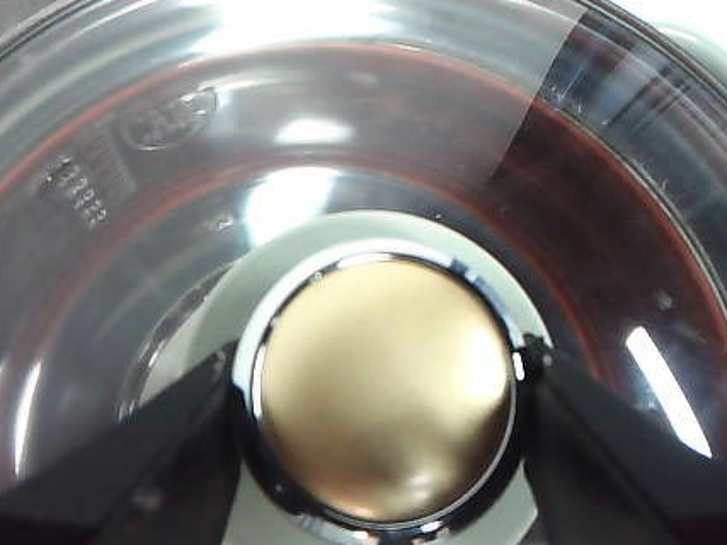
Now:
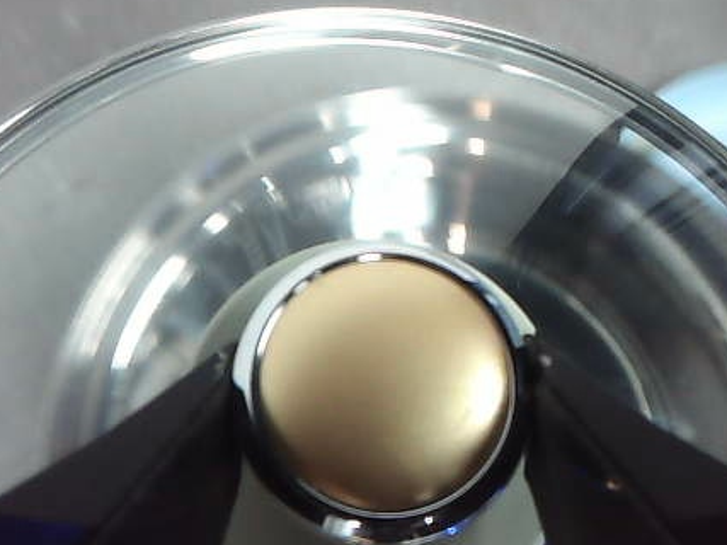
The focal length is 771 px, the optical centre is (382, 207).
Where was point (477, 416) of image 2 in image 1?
moved
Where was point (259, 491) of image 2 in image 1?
moved
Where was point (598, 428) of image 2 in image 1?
on the gripper
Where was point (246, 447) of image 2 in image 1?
on the gripper
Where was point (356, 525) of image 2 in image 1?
moved
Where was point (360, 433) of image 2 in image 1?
moved
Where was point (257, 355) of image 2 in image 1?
moved
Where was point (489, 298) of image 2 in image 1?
moved
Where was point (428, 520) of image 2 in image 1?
moved
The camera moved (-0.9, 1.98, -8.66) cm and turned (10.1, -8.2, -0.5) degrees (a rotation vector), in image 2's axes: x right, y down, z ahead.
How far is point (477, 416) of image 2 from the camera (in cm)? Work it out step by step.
Same point in image 1: it moved, so can't triangulate
Depth by eye: about 10.6 cm
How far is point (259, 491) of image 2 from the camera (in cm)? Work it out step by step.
Same point in image 1: it moved, so can't triangulate
Depth by eye: about 11.5 cm
